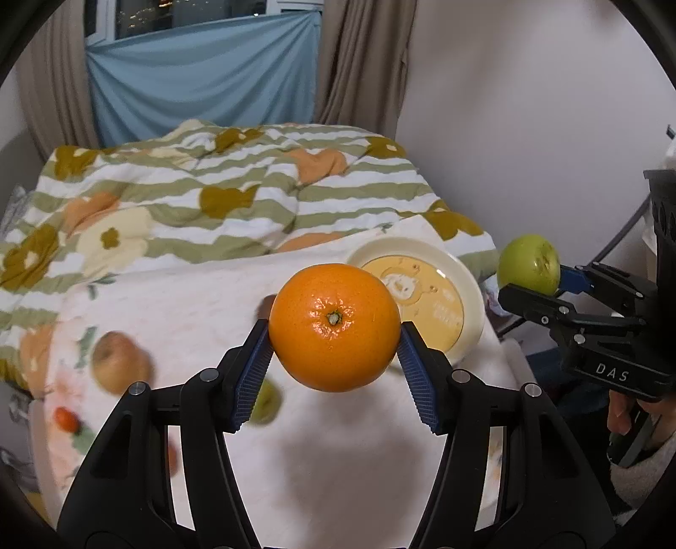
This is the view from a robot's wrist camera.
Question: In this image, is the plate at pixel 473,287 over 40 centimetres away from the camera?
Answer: No.

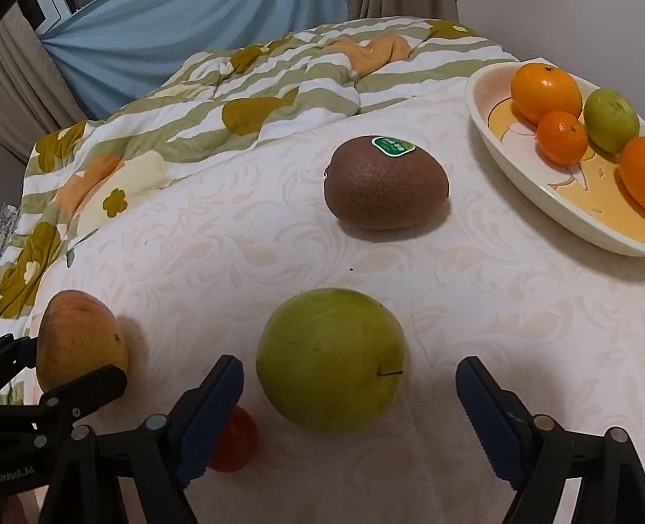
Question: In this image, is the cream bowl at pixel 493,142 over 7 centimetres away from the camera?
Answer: Yes.

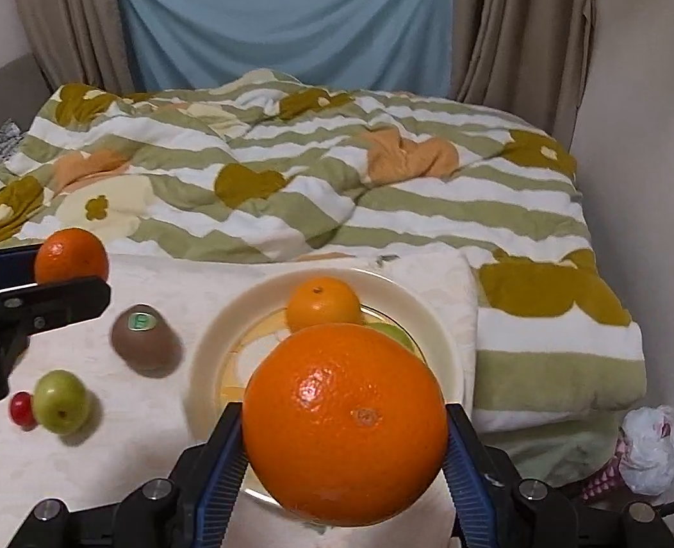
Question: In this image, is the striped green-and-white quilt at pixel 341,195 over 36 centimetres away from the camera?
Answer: Yes.

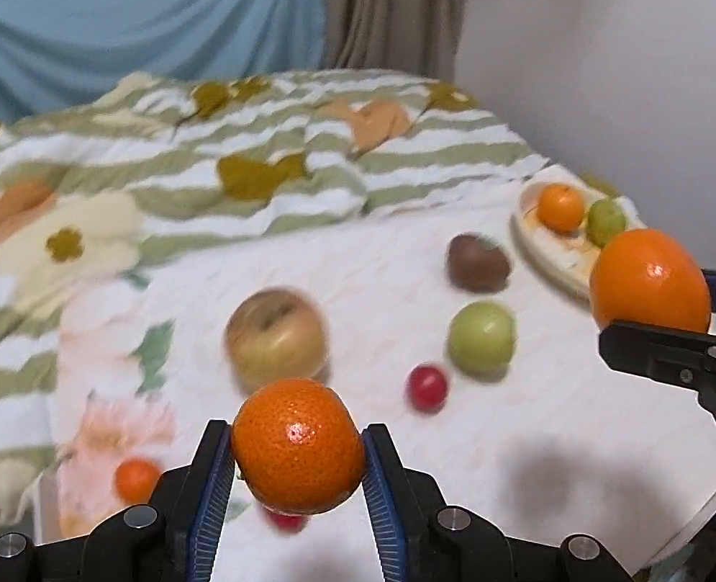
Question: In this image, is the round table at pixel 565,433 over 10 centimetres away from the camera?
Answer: Yes.

